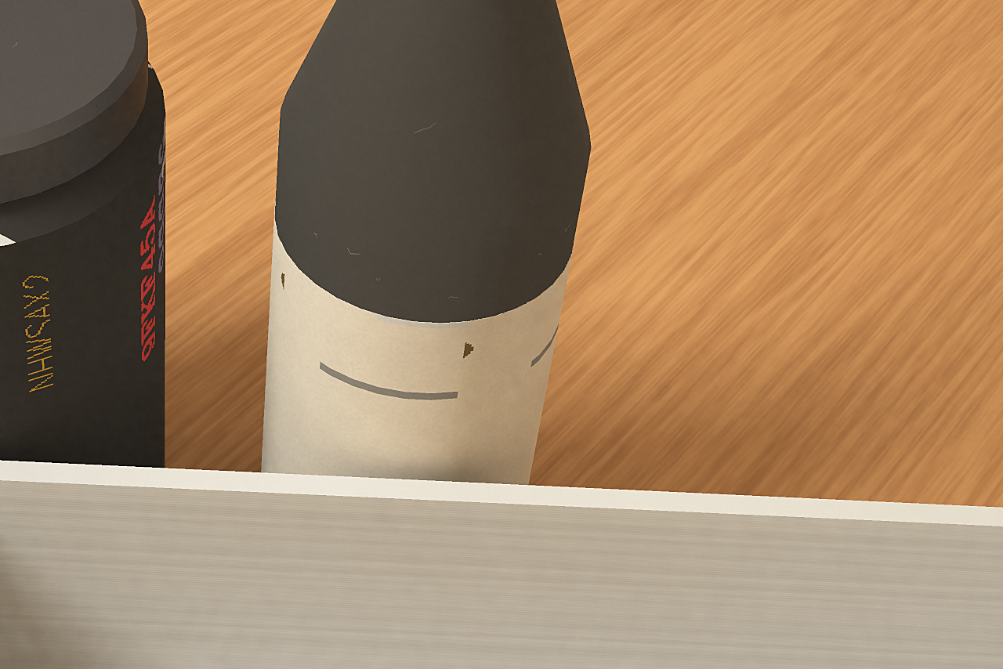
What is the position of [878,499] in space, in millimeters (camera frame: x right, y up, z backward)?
(97, -43, -520)

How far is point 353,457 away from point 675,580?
73mm

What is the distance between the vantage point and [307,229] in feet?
1.243

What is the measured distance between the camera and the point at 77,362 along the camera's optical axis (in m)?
0.397

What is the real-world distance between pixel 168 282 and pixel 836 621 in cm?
21.2

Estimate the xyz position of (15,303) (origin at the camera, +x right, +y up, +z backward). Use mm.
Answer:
(-91, 6, -376)

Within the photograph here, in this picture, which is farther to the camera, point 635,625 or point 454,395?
point 635,625

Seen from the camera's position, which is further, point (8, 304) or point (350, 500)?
point (350, 500)

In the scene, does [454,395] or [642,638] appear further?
[642,638]

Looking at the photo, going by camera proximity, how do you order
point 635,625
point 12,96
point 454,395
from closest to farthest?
point 12,96 → point 454,395 → point 635,625

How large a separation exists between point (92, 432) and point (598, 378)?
167 mm

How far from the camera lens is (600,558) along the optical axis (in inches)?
16.42

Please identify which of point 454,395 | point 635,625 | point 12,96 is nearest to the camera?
point 12,96

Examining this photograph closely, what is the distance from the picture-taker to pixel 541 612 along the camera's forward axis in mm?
429

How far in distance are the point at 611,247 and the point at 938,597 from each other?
0.181 m

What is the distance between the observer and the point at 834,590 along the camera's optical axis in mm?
428

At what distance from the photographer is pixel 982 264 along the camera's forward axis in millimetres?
594

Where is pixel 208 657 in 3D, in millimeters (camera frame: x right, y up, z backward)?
(-63, -70, -435)

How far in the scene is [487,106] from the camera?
35.7cm

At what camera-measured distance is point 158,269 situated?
0.414 m

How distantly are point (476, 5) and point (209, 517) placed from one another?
0.121 metres

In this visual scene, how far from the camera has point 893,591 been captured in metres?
0.429

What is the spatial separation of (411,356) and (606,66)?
0.906 feet
